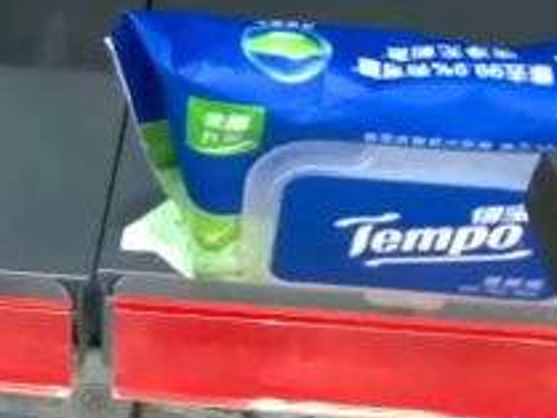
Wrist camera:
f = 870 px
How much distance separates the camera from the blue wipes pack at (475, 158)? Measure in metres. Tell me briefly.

About 0.276 m from the camera.

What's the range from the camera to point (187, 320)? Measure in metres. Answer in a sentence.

It's about 0.329 m away.

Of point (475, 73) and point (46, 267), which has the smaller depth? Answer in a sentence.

Point (475, 73) is closer to the camera.

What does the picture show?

A blue and green Tempo pack with a plastic lid lies on a grey shelf behind a red strip along the front edge.

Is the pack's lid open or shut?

The lid is shut.

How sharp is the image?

Somewhat blurry

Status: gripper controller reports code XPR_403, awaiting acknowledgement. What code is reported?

The reported code is XPR_403.

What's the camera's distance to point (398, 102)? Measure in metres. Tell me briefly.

Close to 0.265 m.

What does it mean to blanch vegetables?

Boil briefly, then chill in ice water

